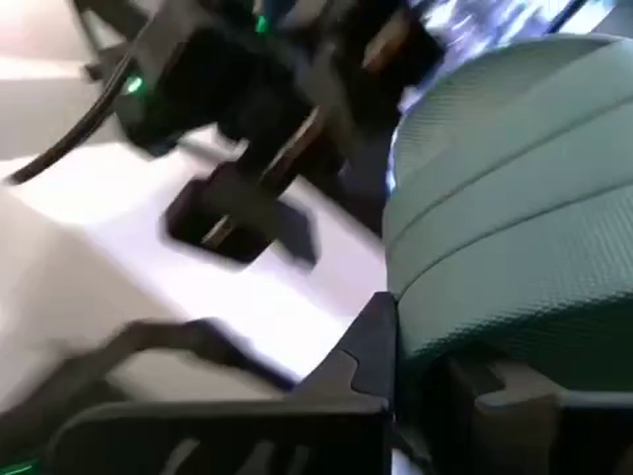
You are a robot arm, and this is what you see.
Prompt: What distance separates the ribbed strap located at 570,226 from the surface at 567,205?
Response: 4 millimeters

Prompt: Let me know the depth of the surface at 23,198.
1. 4197 millimeters
2. 943 millimeters
3. 1551 millimeters
4. 2552 millimeters
Response: 4. 2552 millimeters

Prompt: Which one is closer to the lens, the surface at 594,81 or the surface at 426,127, in this image?
1. the surface at 594,81
2. the surface at 426,127
Response: 1. the surface at 594,81

Prompt: How much more depth does the surface at 437,141 have than the surface at 567,205?
Response: 32 millimeters

Prompt: What's the distance from my viewpoint to the ribbed strap located at 570,226?
1. 70 millimeters
2. 40 millimeters
Response: 1. 70 millimeters

Prompt: What is the depth value of the surface at 474,304?
1. 116 millimeters
2. 75 millimeters
3. 180 millimeters
4. 278 millimeters
Response: 2. 75 millimeters

